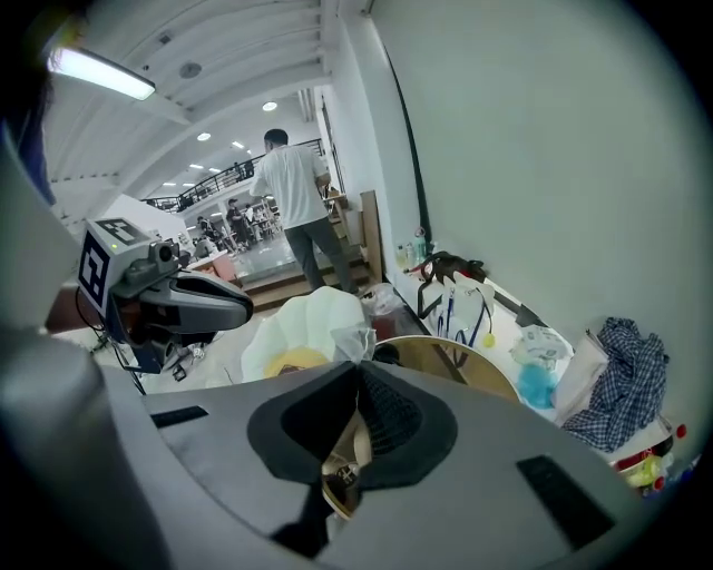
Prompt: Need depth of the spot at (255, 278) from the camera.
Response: roughly 2377 mm

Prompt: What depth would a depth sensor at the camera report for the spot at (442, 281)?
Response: roughly 964 mm

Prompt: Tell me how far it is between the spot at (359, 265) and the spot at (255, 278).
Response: roughly 1619 mm

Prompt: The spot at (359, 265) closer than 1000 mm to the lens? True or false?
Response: false

